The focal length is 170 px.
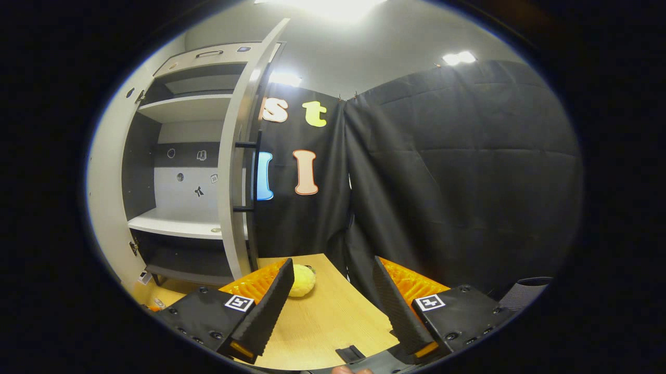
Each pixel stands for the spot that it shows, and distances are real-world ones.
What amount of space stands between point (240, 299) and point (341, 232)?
3.715 feet

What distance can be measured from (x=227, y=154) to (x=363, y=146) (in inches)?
39.44

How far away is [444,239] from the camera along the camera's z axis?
61.3cm

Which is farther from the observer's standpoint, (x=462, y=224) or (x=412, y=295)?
(x=462, y=224)

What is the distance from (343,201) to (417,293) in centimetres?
107.0

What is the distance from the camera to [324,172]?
44.11 inches

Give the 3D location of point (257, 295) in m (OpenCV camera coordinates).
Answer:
(-0.048, 0.075, 0.077)

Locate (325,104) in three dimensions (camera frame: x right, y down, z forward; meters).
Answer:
(-0.071, -0.798, 1.187)

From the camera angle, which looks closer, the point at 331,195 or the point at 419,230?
the point at 419,230

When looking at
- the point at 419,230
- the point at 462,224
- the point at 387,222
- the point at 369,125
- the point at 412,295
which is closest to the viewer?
the point at 412,295

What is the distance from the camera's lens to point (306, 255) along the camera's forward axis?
3.425ft

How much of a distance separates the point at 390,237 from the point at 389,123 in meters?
0.761

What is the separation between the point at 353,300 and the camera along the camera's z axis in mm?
539

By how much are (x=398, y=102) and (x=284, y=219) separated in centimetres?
107.5

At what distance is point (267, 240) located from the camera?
88.0cm

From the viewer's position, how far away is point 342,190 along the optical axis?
1146 mm

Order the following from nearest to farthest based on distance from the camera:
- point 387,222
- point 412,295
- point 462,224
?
point 412,295 < point 462,224 < point 387,222

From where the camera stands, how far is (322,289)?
61.6cm

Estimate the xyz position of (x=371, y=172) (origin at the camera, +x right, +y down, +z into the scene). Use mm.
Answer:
(231, -132, 1001)

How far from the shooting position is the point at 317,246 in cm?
108.4

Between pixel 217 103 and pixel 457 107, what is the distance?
0.990m

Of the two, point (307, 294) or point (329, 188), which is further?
point (329, 188)

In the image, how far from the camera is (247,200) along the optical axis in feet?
1.283
